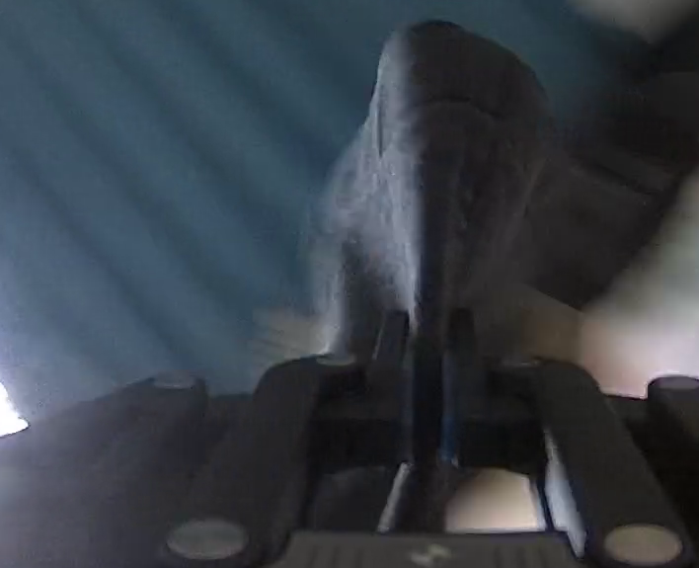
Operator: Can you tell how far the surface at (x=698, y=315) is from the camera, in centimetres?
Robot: 43.2
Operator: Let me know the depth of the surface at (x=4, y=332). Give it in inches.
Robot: 59.7
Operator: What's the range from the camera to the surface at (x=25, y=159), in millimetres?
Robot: 1521
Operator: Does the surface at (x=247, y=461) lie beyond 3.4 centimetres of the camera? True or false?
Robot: true
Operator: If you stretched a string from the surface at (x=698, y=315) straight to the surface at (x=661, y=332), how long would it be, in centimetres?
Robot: 8.6
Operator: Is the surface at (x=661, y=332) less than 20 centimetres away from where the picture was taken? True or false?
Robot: false
